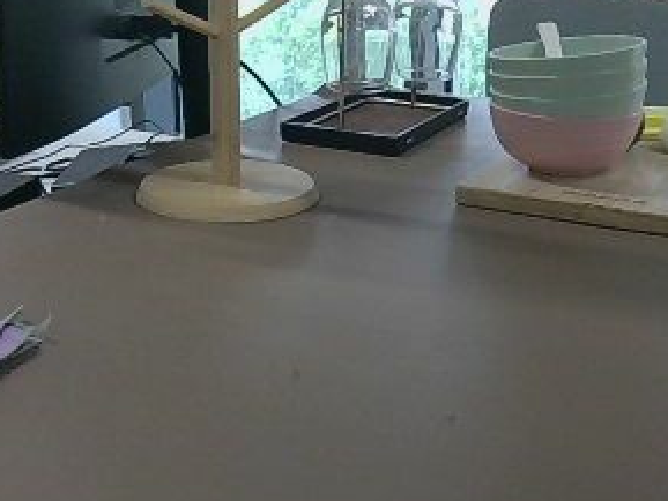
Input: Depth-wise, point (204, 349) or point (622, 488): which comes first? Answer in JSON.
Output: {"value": "point (622, 488)"}
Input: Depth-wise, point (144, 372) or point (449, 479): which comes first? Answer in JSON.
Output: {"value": "point (449, 479)"}
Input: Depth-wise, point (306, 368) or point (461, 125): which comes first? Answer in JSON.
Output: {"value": "point (306, 368)"}
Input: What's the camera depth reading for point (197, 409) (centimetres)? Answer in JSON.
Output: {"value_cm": 54.9}
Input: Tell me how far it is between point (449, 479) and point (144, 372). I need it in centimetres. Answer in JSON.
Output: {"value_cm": 19.2}
